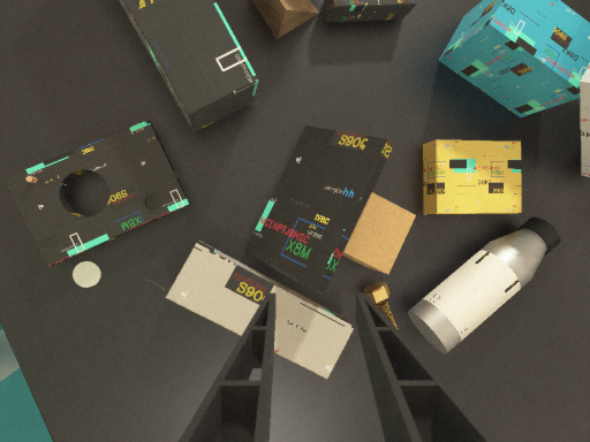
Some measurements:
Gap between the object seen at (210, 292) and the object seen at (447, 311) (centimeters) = 5.2
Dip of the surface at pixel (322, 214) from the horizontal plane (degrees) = 54
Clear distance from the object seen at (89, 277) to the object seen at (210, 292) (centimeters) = 5.2
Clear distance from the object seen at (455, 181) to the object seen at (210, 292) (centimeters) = 11.0
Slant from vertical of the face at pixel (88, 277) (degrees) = 90
